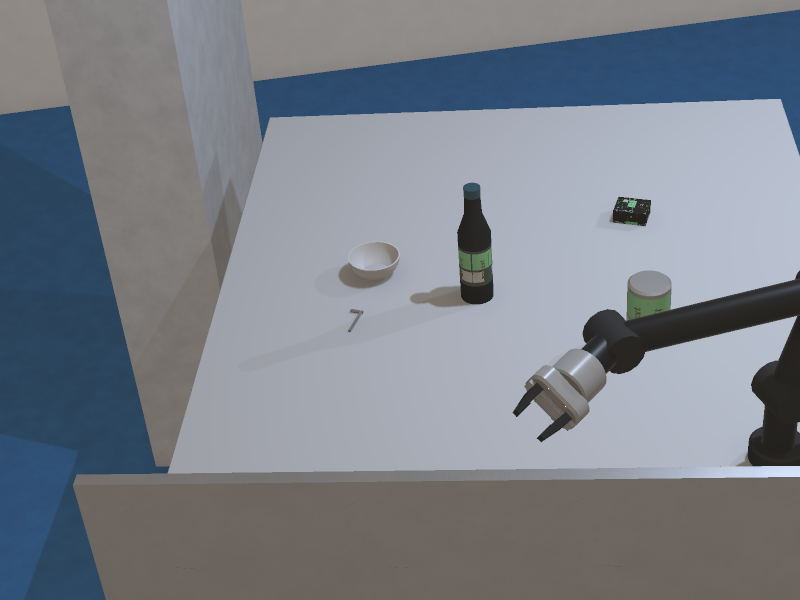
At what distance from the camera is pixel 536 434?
87.96 inches

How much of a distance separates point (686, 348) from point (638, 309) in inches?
4.40

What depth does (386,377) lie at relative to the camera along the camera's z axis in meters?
2.381

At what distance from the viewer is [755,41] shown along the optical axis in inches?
208.22

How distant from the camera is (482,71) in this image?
5.257 m

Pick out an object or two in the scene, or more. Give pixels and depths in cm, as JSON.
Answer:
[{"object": "bottle", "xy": [475, 250], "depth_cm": 246.4}, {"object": "bowl", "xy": [374, 259], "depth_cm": 266.0}]

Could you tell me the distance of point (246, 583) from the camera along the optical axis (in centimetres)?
189.3

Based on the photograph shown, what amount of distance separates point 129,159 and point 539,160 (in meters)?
0.891

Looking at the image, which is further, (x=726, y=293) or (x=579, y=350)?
(x=726, y=293)

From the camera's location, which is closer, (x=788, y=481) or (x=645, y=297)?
(x=788, y=481)

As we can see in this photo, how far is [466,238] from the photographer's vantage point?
245.5 centimetres

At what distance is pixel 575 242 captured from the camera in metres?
2.672

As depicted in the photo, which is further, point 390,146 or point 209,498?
point 390,146

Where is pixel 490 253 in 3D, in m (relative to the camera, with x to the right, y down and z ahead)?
(0.162, -0.083, 2.488)

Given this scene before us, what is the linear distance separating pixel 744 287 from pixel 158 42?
4.202ft

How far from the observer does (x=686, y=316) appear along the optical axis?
199.7 cm

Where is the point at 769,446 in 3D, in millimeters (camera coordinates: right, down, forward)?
(559, 222, 2108)

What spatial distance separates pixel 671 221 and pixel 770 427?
0.708 m
